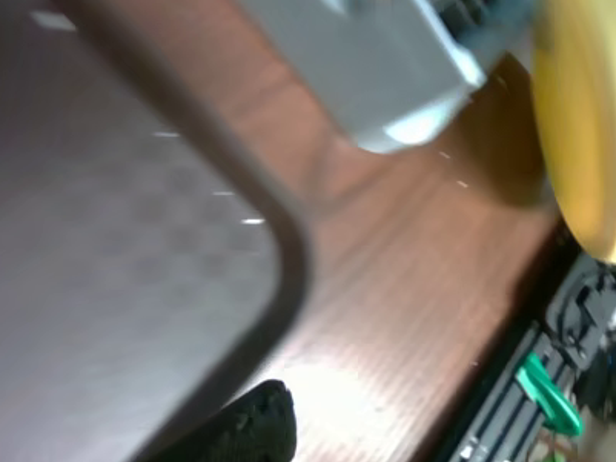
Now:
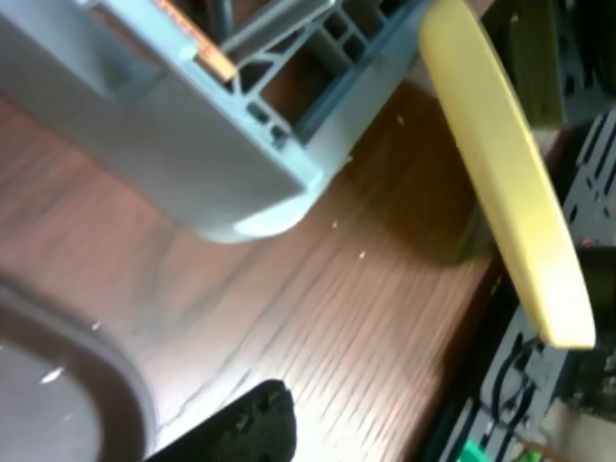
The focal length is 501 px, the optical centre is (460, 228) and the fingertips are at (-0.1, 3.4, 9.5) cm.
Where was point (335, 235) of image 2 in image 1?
[445, 165]
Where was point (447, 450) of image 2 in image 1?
[513, 361]
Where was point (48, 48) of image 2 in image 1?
out of view
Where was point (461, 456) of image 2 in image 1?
[525, 365]
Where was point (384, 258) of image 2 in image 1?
[479, 192]
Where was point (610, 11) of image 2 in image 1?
out of view
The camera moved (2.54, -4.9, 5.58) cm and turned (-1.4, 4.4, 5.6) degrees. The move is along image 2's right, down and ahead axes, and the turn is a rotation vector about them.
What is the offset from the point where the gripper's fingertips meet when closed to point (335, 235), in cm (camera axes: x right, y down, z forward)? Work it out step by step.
Match in image 1: (445, 165)
Lens distortion: small
Corrected for the turn = (445, 165) rotated by (1.4, -4.4, -5.6) degrees = (400, 156)
Disparity in y = 156 - 235 = -79 px
Pixels from centre = 156 - 228 = -72 px
Depth = (focal length · move down - pixels from centre · move ahead) / disparity = (501 · (-4.9) - (-72) · 5.58) / (-79) = (-2454.9 - (-401.76)) / (-79) = -2053.14 / (-79) = 26.0 cm
Right of the camera = (x - centre x) · depth / focal length = (335 - 460) · 26.0 / 501 = -6.5 cm
Down from the camera = (y - centre y) · depth / focal length = (235 - 228) · 26.0 / 501 = 0.4 cm
From the fingertips = (right, down, depth) - fingertips = (-6.5, 0.4, 26.0) - (-0.1, 3.4, 9.5) = (-6.4, -3.0, 16.5) cm
Between the fingers? no
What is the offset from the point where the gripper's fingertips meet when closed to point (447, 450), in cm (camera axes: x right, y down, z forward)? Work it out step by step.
Match in image 1: (513, 361)
Lens distortion: small
Corrected for the turn = (513, 361) rotated by (1.4, -4.4, -5.6) degrees = (486, 343)
Disparity in y = 343 - 450 = -107 px
Pixels from centre = 343 - 228 = 115 px
Depth = (focal length · move down - pixels from centre · move ahead) / disparity = (501 · (-4.9) - 115 · 5.58) / (-107) = (-2454.9 - 641.7) / (-107) = -3096.6 / (-107) = 28.9 cm
Right of the camera = (x - centre x) · depth / focal length = (447 - 460) · 28.9 / 501 = -0.7 cm
Down from the camera = (y - centre y) · depth / focal length = (450 - 228) · 28.9 / 501 = 12.8 cm
From the fingertips = (right, down, depth) - fingertips = (-0.7, 12.8, 28.9) - (-0.1, 3.4, 9.5) = (-0.6, 9.4, 19.4) cm
Between the fingers? no
